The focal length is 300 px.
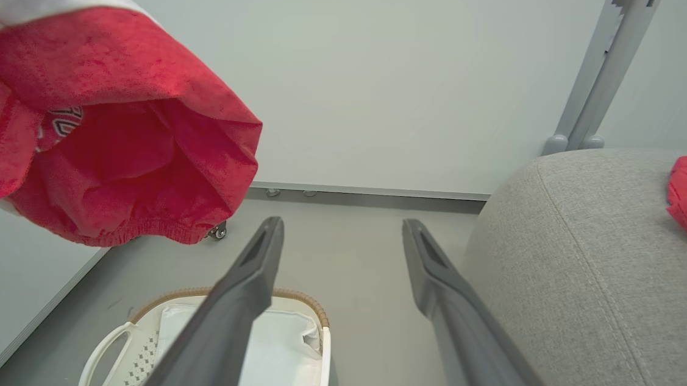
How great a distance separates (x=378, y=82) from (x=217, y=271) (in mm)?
527

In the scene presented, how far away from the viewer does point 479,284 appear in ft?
1.27

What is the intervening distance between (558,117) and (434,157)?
235 millimetres

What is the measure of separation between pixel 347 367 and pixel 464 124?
50.5 centimetres

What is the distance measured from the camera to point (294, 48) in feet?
1.88

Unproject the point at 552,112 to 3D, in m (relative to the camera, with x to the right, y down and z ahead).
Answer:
(0.395, -0.153, 0.575)

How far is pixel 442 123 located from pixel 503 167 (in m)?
0.17

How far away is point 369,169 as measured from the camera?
71.1cm

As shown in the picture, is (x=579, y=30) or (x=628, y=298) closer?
(x=628, y=298)

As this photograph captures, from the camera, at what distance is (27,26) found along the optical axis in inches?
4.53

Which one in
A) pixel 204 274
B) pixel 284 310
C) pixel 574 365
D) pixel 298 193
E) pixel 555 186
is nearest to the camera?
pixel 574 365

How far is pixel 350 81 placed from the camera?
596 millimetres

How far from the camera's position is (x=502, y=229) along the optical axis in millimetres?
352

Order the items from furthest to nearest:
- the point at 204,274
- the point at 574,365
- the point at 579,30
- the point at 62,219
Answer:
1. the point at 204,274
2. the point at 579,30
3. the point at 574,365
4. the point at 62,219

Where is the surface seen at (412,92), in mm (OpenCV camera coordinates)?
(134, -196, 591)

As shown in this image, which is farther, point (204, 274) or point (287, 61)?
point (204, 274)

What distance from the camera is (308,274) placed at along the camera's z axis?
0.64 meters

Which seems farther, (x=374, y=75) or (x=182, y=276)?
(x=182, y=276)

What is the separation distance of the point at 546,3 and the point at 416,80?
22.5 centimetres

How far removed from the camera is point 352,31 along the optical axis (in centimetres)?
54.3

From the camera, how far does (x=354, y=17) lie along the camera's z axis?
52.8cm

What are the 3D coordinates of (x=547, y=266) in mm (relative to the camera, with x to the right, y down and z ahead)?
(183, 66, 269)

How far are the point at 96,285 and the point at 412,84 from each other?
31.97 inches
